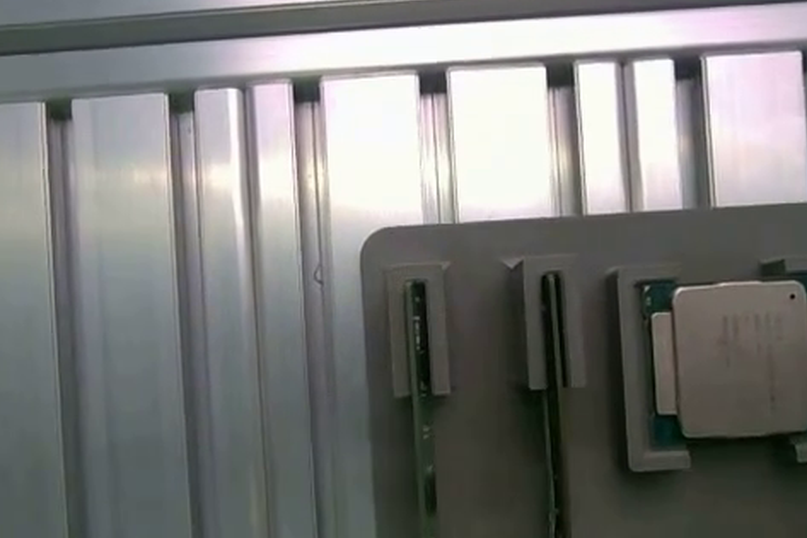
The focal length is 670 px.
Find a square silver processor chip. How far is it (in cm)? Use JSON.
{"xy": [744, 385], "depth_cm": 18.5}
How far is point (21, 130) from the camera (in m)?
0.213
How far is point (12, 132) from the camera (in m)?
0.213
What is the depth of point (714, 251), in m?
0.201
